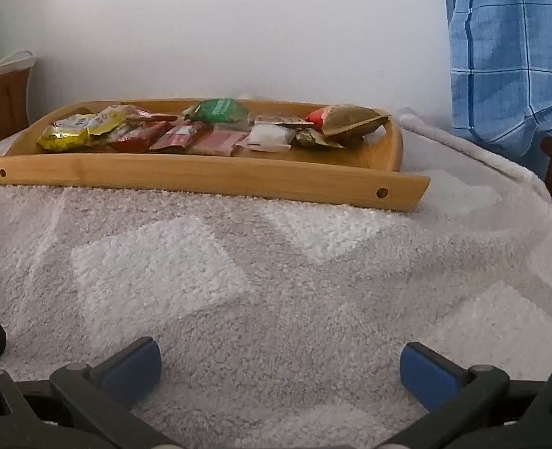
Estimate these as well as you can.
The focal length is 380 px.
Am I right that the point at (x=112, y=384) is closer to the camera than the point at (x=189, y=161), or not?
[A] No
[B] Yes
=> [B] Yes
Out of the point at (x=52, y=289) and the point at (x=344, y=192), which one is the farther away?
[A] the point at (x=52, y=289)
[B] the point at (x=344, y=192)
=> [B] the point at (x=344, y=192)
What's the z-distance of the point at (x=428, y=235) from the camera?
[A] 217 millimeters
[B] 473 millimeters
[C] 100 millimeters
[D] 1027 millimeters
=> [A] 217 millimeters
How far away from the viewer does the point at (x=482, y=296) sit?
[A] 727 millimeters
[B] 185 millimeters
[C] 1441 millimeters
[D] 367 millimeters
=> [B] 185 millimeters
If I'm looking through this camera, how far away is the point at (x=305, y=385)?
[A] 260 millimeters
[B] 76 millimeters
[C] 480 millimeters
[D] 141 millimeters
=> [D] 141 millimeters
What's the length of the vector from the point at (x=344, y=192) to the point at (x=112, y=384)?
[A] 647 millimeters
[B] 196 millimeters
[C] 108 millimeters
[D] 356 millimeters
=> [B] 196 millimeters
